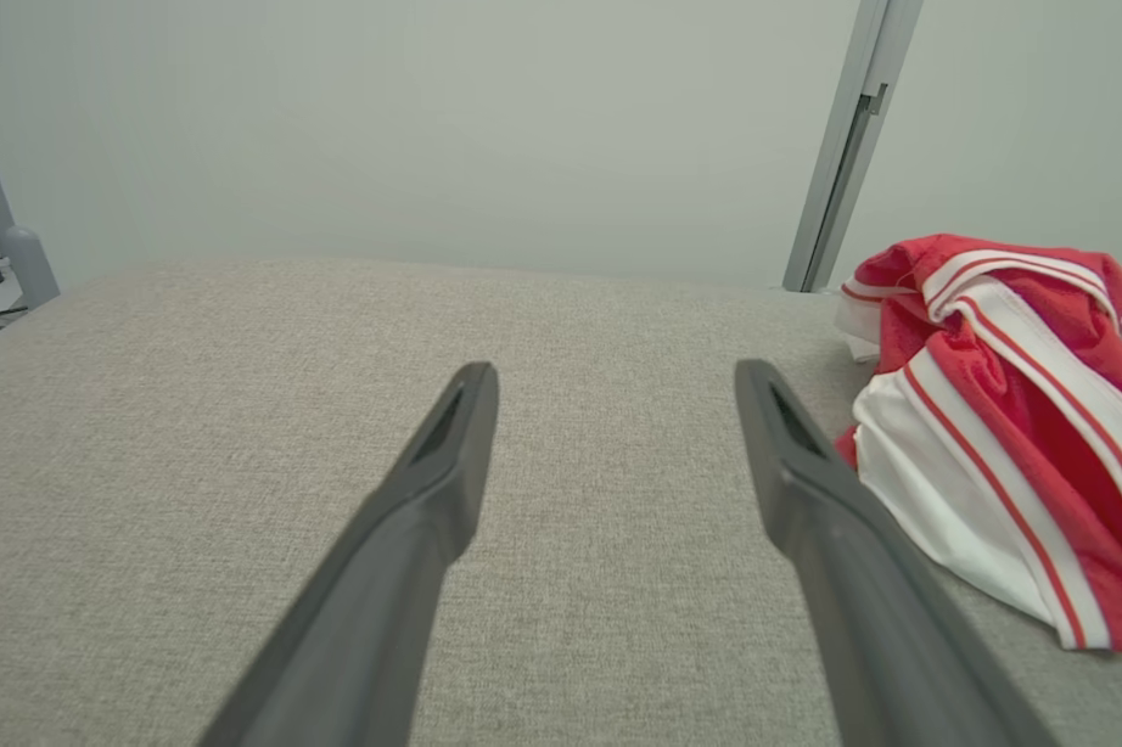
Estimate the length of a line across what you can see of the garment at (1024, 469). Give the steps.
Actual span ≈ 14.7 cm
Endpoints: (1009, 605), (1050, 248)
Span in the image = √((1050 - 1009)² + (605 - 248)²) = 359 px
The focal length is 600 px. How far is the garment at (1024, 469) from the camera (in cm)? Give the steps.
Distance = focal length × actual span / span in the image = 600 × 14.7 / 359 = 24.6 cm
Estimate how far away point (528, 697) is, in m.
0.185
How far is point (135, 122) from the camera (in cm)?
64.2
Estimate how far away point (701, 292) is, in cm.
46.8
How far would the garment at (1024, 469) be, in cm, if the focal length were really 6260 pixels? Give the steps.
Distance = focal length × actual span / span in the image = 6260 × 14.7 / 359 = 256.3 cm
